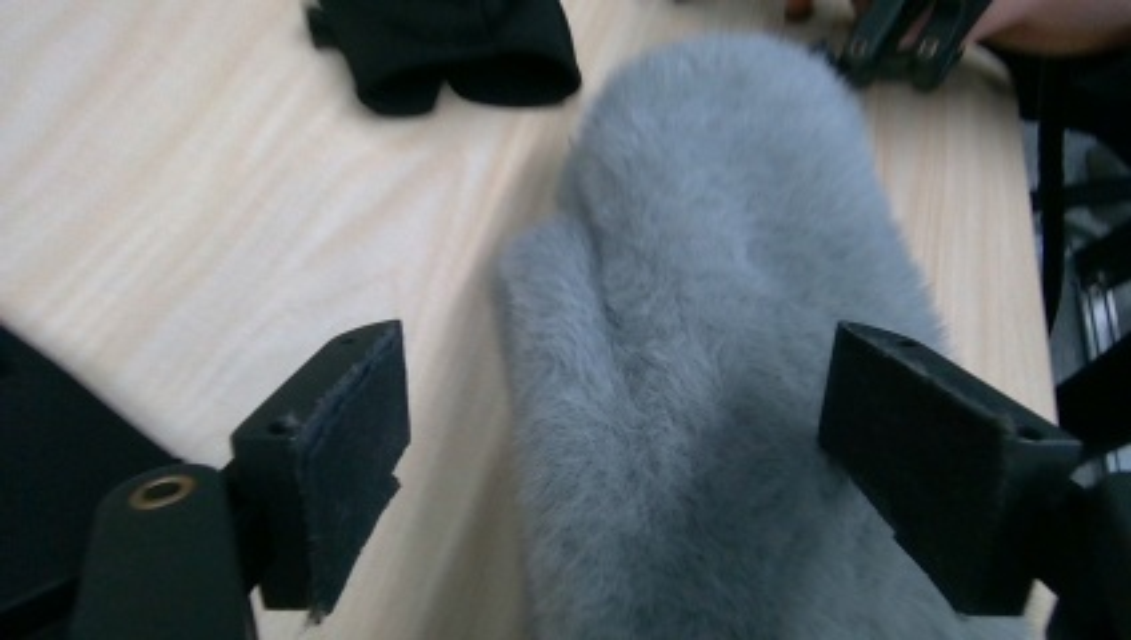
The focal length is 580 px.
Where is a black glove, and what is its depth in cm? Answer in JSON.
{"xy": [484, 46], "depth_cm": 20.1}
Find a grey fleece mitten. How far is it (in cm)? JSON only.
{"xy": [716, 246], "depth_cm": 14.2}
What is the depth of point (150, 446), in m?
0.133
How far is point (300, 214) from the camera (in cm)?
18.1
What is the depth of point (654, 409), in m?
0.129
